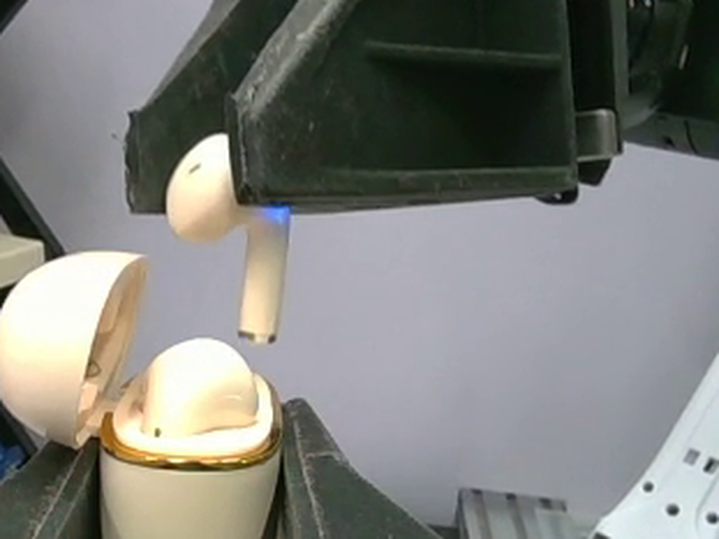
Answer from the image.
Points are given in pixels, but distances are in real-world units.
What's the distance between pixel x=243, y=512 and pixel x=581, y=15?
approx 13.3 centimeters
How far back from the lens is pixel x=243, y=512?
10.5 centimeters.
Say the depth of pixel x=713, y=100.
Close to 29.7 centimeters.
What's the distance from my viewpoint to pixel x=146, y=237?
Depth: 72.9 centimeters.
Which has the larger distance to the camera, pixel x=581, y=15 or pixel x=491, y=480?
I think pixel x=491, y=480.
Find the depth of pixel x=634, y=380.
Looks like 76.7 centimeters.
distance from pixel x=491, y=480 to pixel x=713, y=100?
Just about 55.4 centimeters.
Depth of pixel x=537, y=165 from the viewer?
Approximately 17.7 centimeters.
